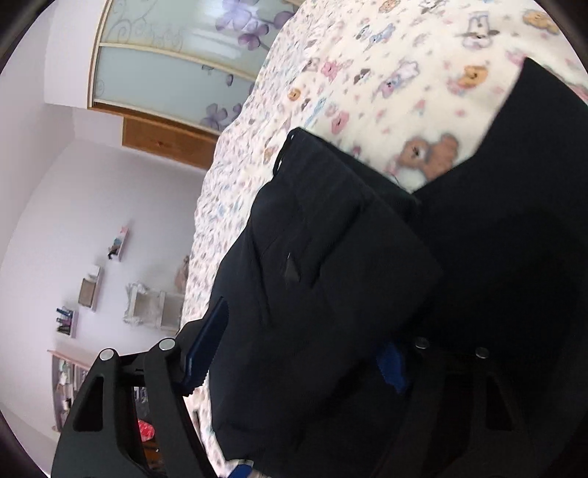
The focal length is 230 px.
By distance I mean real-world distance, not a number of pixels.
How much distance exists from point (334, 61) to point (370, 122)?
148mm

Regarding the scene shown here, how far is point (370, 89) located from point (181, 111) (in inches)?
93.66

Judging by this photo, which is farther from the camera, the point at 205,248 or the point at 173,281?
the point at 173,281

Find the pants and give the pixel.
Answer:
[323, 265]

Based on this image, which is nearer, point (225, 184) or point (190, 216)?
point (225, 184)

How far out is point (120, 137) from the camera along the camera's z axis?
238.4 centimetres

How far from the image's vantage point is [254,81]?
1648 millimetres

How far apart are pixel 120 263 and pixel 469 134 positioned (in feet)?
9.268

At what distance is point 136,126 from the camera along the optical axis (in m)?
2.283

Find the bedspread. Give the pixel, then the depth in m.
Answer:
(386, 85), 0.144 m

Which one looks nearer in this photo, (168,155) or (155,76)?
(155,76)

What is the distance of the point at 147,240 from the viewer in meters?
2.308

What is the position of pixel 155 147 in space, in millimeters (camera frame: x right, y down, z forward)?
(-2077, -1367, 2712)

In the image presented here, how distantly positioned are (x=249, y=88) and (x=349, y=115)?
2.052 meters

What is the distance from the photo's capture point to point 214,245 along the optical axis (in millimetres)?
622

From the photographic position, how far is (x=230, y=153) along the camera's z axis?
781mm

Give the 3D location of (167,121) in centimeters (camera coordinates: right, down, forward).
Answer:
(-135.7, -125.0, 188.6)

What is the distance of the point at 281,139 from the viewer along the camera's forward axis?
334 mm

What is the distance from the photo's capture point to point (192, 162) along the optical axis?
10.084 feet
